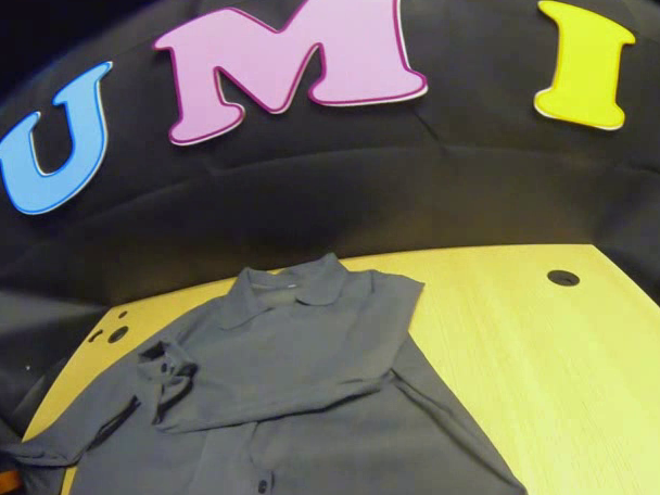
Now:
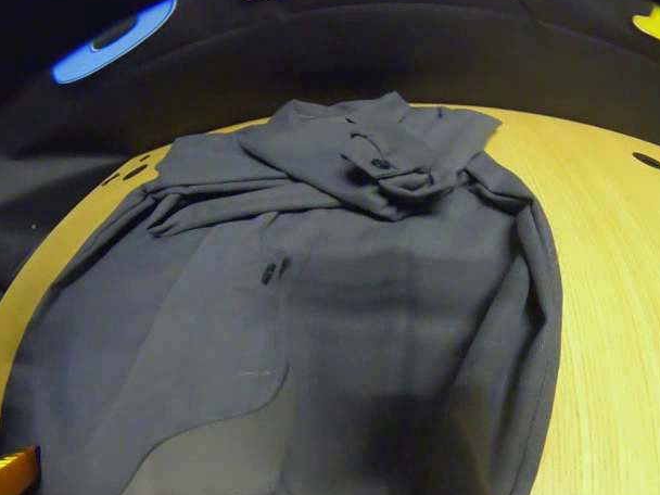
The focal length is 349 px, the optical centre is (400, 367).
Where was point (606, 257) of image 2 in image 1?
[507, 428]
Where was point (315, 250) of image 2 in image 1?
[289, 461]
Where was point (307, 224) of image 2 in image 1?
[280, 435]
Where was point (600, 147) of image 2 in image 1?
[518, 278]
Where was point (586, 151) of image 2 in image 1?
[503, 292]
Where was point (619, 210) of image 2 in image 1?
[525, 365]
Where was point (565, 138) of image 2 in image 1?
[484, 280]
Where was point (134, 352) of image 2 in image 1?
out of view
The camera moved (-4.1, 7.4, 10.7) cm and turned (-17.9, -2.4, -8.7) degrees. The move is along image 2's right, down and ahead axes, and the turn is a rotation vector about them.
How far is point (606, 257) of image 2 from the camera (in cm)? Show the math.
Match in image 1: (507, 428)
Lens distortion: too large to triangulate
Estimated depth ≈ 21.5 cm
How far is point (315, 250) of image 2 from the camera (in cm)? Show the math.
Match in image 1: (289, 461)
Lens distortion: too large to triangulate
Estimated depth ≈ 21.4 cm
